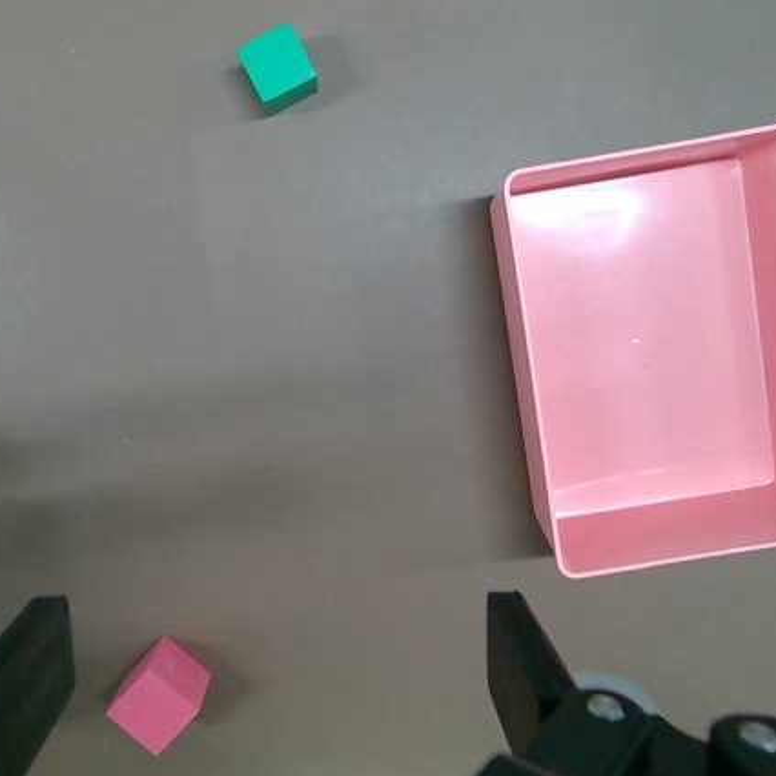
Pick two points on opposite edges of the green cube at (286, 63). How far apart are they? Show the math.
Actual span ≈ 4.8 cm
Edges: (252, 81), (306, 54)
Span in pixels = sqrt((306 - 252)^2 + (81 - 54)^2) = 60 px
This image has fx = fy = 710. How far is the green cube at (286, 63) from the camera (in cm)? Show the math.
Distance from the camera = focal length * actual span / span in pixels = 710 * 4.8 / 60 = 56.8 cm
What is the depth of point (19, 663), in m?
0.123
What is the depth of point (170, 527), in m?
0.660
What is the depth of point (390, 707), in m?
0.673
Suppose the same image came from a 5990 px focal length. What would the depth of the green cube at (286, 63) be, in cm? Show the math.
Distance from the camera = focal length * actual span / span in pixels = 5990 * 4.8 / 60 = 479.2 cm
